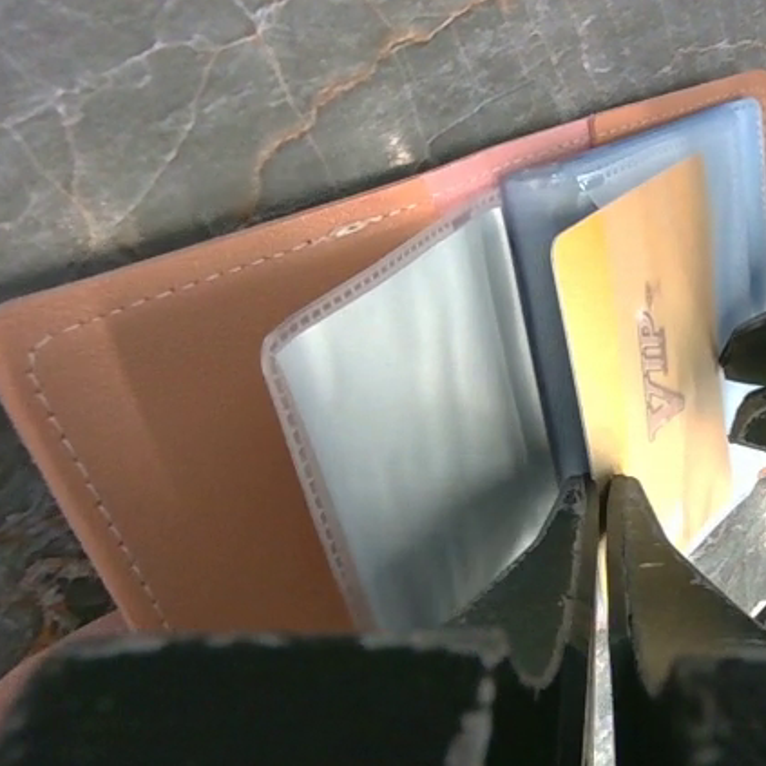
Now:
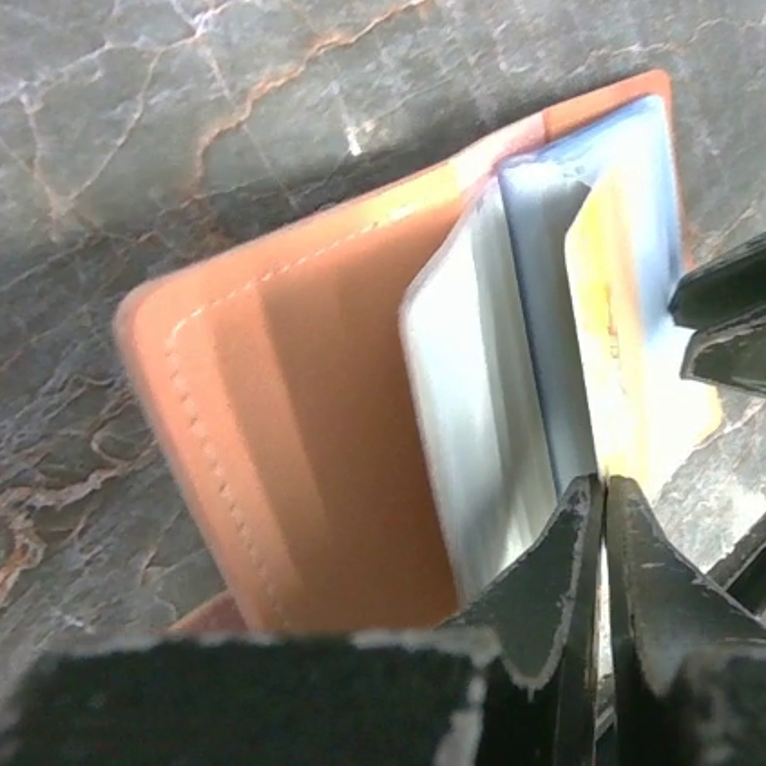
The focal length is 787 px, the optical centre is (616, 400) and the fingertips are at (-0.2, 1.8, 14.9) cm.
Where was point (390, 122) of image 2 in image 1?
[465, 130]
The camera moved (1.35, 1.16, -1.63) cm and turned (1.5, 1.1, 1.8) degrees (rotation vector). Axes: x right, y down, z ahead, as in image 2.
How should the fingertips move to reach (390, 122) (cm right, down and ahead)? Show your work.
Match in image 1: (465, 130)
Lens distortion: small
Without the rotation = (465, 130) rotated by (-1.5, -1.1, -1.8) degrees = (443, 157)
Parallax in x = 443 - 390 = 53 px
Pixels from centre = 443 - 616 = -173 px
Depth = (focal length * move right - pixels from centre * move ahead) / parallax = (787 * 1.35 - (-173) * (-1.63)) / 53 = (1062.45 - 281.99) / 53 = 780.46 / 53 = 14.7 cm
Right of the camera = (x - centre x) * depth / focal length = (390 - 616) * 14.7 / 787 = -4.2 cm
Down from the camera = (y - centre y) * depth / focal length = (122 - 400) * 14.7 / 787 = -5.2 cm
Offset = (right, down, depth) - fingertips = (-4.2, -5.2, 14.7) - (-0.2, 1.8, 14.9) = (-4.0, -7.0, -0.2) cm
Would closing now pinch that exact spot? no
